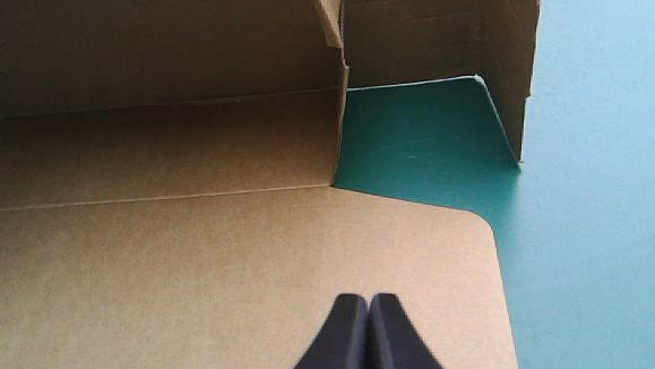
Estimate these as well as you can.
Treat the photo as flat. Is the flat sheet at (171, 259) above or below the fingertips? above
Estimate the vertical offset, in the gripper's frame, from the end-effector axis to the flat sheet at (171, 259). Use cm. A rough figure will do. down by 9
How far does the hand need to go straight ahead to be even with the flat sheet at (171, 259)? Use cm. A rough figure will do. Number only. 19
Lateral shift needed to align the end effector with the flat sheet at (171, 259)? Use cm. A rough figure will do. left by 12
